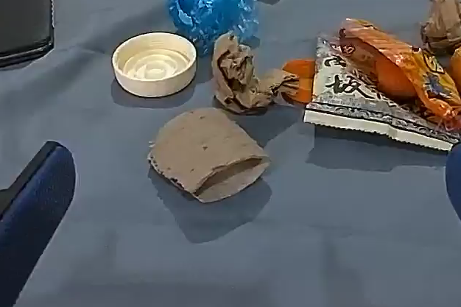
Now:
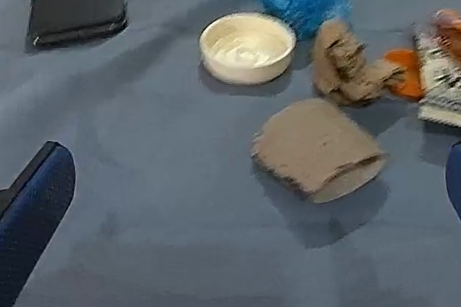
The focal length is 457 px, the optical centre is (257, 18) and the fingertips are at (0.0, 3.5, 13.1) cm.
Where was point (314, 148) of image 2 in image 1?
[195, 152]
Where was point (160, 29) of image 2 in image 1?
[81, 49]
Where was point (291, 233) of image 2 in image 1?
[179, 229]
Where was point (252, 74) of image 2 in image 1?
[157, 88]
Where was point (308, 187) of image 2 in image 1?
[188, 187]
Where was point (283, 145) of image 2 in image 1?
[170, 150]
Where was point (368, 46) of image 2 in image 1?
[255, 57]
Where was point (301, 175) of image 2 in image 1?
[182, 177]
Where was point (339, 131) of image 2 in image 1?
[224, 136]
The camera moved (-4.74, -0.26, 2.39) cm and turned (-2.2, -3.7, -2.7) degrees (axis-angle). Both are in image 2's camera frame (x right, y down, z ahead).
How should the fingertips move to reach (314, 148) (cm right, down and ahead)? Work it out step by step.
Match in image 1: (195, 152)
Lens distortion: small
Without the rotation = (195, 152) rotated by (2.2, 3.7, 2.7) degrees = (220, 130)
Shift in x = 220 - 314 = -94 px
Pixels from centre = 220 - 257 = -37 px
Depth = (focal length * move right - pixels from centre * move ahead) / shift = (457 * (-4.74) - (-37) * 2.39) / (-94) = (-2166.18 - (-88.43)) / (-94) = -2077.75 / (-94) = 22.1 cm
Right of the camera: about 2.9 cm
Down from the camera: about 6.5 cm
Offset = (right, down, depth) - fingertips = (2.9, 6.5, 22.1) - (0.0, 3.5, 13.1) = (2.9, 3.0, 9.0) cm
Between the fingers? no
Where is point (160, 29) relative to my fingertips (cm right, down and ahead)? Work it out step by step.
Match in image 1: (81, 49)
Lens distortion: too large to triangulate
Depth by eye: about 32.2 cm
Right of the camera: about -7.0 cm
Down from the camera: about 0.8 cm
Offset = (right, down, depth) - fingertips = (-7.0, 0.8, 32.2) - (0.0, 3.5, 13.1) = (-7.0, -2.7, 19.1) cm
Between the fingers? no
